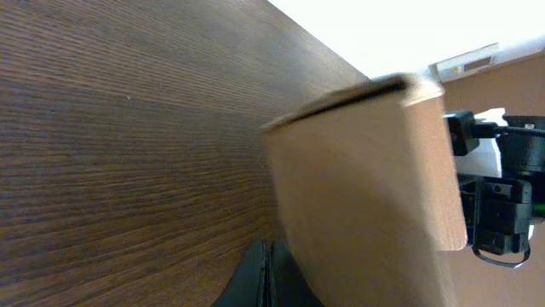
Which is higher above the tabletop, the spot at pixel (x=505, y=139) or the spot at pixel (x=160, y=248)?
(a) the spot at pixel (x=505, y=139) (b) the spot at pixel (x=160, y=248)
a
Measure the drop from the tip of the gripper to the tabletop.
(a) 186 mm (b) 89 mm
b
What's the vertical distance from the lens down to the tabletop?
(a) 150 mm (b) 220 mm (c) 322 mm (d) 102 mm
a
